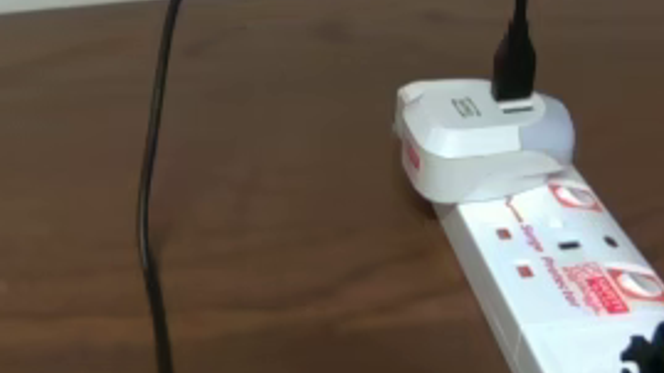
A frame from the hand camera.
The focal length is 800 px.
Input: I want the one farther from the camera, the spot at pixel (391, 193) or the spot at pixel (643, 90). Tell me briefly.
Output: The spot at pixel (643, 90), it's more distant.
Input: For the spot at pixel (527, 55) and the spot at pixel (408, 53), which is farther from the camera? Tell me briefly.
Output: The spot at pixel (408, 53) lies farther out.
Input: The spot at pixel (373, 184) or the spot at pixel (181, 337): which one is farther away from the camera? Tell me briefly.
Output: The spot at pixel (373, 184), I'd say.
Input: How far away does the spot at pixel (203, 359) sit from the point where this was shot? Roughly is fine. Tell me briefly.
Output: Estimated at 12 in.
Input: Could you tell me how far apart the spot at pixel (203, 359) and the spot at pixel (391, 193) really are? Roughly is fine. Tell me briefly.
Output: approx 5 in
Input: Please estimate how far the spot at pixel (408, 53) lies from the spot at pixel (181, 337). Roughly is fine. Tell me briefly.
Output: About 10 in apart.
